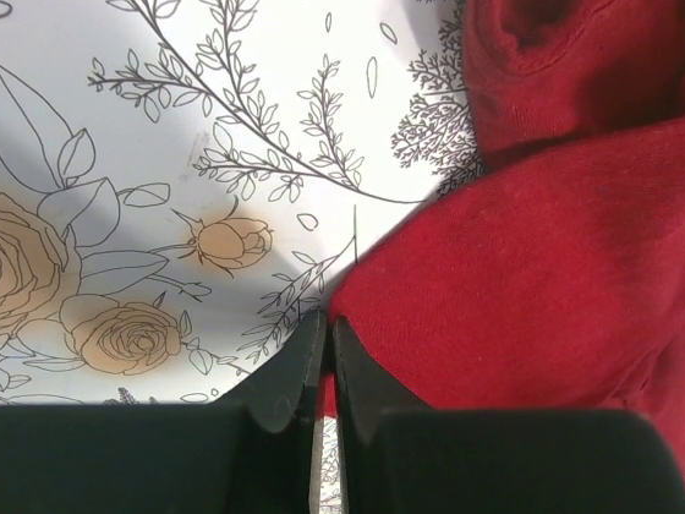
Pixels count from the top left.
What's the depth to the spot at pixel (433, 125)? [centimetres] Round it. 12 centimetres
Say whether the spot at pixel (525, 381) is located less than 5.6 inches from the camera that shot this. Nope
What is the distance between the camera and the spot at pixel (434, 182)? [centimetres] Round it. 14 centimetres
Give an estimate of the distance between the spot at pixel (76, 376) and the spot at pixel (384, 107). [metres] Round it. 0.11 metres
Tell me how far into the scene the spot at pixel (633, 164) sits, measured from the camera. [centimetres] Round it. 13 centimetres
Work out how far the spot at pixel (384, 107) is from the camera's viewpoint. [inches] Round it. 5 inches
